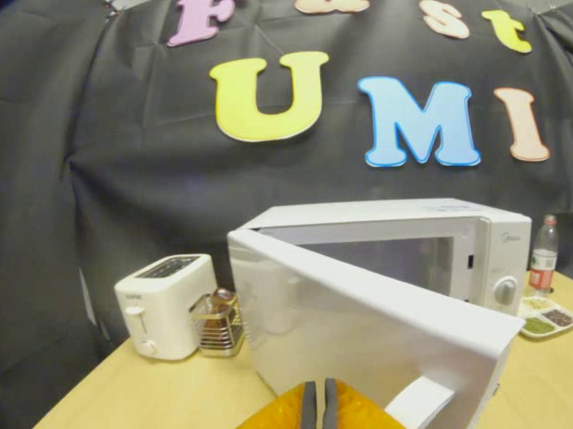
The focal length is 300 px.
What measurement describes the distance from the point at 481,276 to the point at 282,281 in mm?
314

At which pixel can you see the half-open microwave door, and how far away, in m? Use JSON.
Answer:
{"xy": [364, 327], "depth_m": 0.150}

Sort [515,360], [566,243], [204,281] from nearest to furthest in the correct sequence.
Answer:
[515,360], [204,281], [566,243]

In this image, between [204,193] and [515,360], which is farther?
[204,193]

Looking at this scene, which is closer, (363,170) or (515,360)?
(515,360)

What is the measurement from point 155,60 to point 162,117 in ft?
0.91

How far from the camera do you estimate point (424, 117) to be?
0.77 m

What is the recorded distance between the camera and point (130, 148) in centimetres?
79.1

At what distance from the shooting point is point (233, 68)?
2.603 ft

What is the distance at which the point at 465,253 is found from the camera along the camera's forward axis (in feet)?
1.21

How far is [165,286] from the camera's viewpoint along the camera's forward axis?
0.47 meters

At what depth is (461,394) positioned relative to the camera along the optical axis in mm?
92

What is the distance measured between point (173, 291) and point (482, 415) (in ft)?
1.76

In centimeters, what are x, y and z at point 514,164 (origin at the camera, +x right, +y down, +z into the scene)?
(73.0, -21.8, 74.8)

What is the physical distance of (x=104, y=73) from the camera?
2.605 feet

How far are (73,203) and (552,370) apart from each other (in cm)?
126.2

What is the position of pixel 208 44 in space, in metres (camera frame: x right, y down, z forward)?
(-0.270, -0.640, 0.802)

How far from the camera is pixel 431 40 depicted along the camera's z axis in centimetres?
75.2
